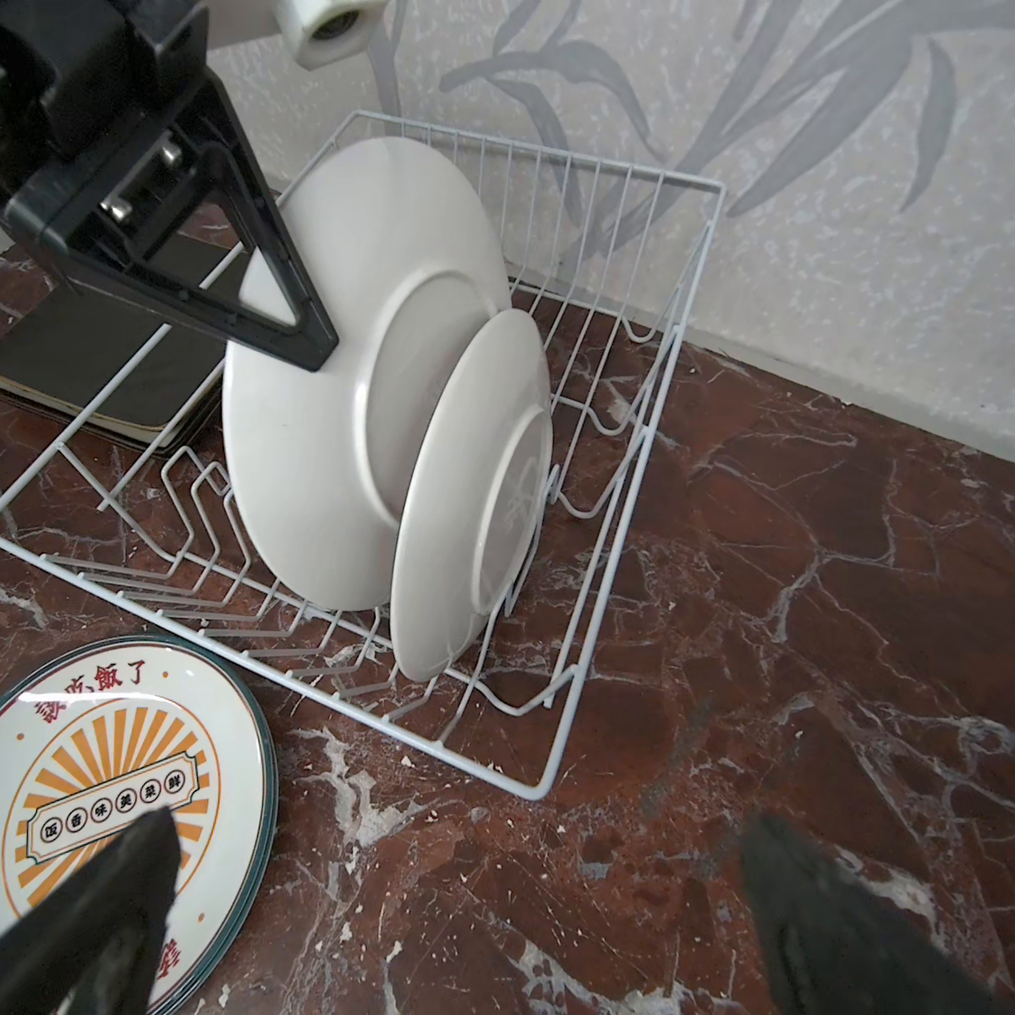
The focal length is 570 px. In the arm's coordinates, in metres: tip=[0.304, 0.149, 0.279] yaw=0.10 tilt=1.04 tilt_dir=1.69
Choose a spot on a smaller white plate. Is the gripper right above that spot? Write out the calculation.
Smaller white plate: at (474, 491)
Going straight down, the gripper lands at: (468, 888)
Error right in the image ≈ 0.009 m
Error up in the image ≈ 0.137 m
Image right, in the arm's axes = (cos(yaw), sin(yaw)) = (cos(0.10), sin(0.10)) = (0.995, 0.100)
Image up, in the arm's axes = (-sin(yaw), cos(yaw)) = (-0.100, 0.995)
Move = error right × image right + error up × image up = 0.009 × (0.995, 0.100) + 0.137 × (-0.100, 0.995) = (-0.005, 0.137) m
Goal = tip + move = (0.304, 0.149) + (-0.005, 0.137) = (0.299, 0.286) m
Length of the move = √((-0.005)² + 0.137²) = 0.137 m
Lined up (within 0.02 m)? 0.137 ≥ 0.02, so no
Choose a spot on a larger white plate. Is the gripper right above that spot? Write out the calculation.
Larger white plate: at (330, 396)
Going straight down, the gripper lands at: (468, 888)
Error right in the image ≈ -0.045 m
Error up in the image ≈ 0.142 m
Image right, in the arm's axes = (cos(yaw), sin(yaw)) = (cos(0.10), sin(0.10)) = (0.995, 0.100)
Image up, in the arm's axes = (-sin(yaw), cos(yaw)) = (-0.100, 0.995)
Move = error right × image right + error up × image up = -0.045 × (0.995, 0.100) + 0.142 × (-0.100, 0.995) = (-0.059, 0.137) m
Goal = tip + move = (0.304, 0.149) + (-0.059, 0.137) = (0.245, 0.286) m
Length of the move = √((-0.059)² + 0.137²) = 0.149 m
Lined up (within 0.02 m)? 0.149 ≥ 0.02, so no
